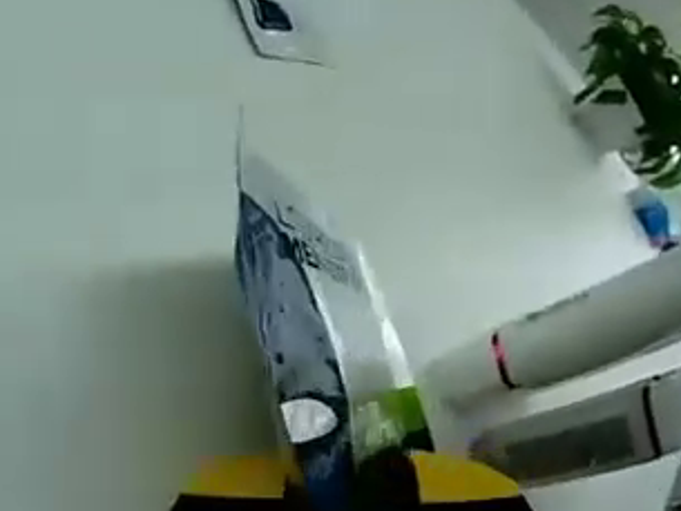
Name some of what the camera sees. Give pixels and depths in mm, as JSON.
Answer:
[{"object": "tube", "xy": [653, 297], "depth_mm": 132}, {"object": "small flat card", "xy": [269, 21], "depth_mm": 223}, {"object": "potted plant", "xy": [657, 99], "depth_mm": 677}]

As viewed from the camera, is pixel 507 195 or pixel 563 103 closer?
pixel 507 195

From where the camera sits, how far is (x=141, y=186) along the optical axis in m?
0.138

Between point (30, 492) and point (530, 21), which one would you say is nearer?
point (30, 492)

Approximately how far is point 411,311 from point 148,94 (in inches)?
5.48

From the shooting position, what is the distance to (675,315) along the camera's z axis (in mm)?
129

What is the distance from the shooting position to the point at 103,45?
14.6cm

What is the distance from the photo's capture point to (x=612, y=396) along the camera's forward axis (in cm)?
15.0

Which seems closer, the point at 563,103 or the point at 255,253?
the point at 255,253

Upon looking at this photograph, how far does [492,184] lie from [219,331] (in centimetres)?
25.9

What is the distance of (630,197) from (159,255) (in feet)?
3.792

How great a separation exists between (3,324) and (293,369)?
7.6 cm

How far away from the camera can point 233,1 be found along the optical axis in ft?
0.696

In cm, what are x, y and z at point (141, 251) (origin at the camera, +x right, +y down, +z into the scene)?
(-5.8, -0.1, 13.0)

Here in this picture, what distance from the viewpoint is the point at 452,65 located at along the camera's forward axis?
39.7cm

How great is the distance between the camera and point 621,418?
5.58 inches

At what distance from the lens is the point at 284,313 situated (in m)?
0.085

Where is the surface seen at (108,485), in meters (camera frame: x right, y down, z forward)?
(-0.057, 0.057, 0.096)
